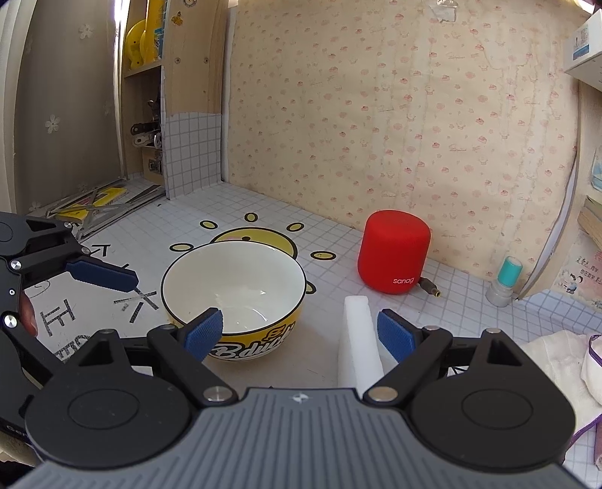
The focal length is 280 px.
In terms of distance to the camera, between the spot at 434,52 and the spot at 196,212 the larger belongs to the spot at 196,212.
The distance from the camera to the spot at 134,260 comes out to 31.9 cm.
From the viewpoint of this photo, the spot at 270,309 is 24.0 cm away.
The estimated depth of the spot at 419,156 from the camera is 33.9 cm.
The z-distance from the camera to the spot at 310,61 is 35.8 cm.
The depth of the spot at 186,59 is 38.5 cm.
